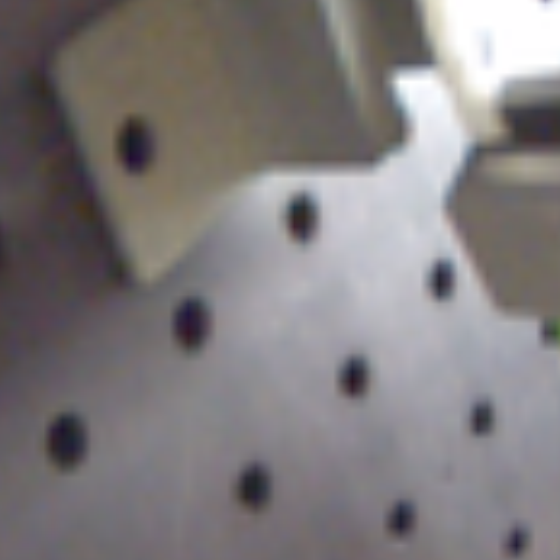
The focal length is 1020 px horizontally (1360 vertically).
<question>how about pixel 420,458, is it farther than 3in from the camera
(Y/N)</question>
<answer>Y</answer>
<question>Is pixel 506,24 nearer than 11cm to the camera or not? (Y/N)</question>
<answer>N</answer>
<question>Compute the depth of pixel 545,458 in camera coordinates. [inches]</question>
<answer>Roughly 8.2in.</answer>
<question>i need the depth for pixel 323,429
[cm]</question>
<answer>I'd say 17.2cm.</answer>
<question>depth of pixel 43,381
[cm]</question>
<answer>Roughly 14.2cm.</answer>
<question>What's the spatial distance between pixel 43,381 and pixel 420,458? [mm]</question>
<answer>It's about 75mm.</answer>
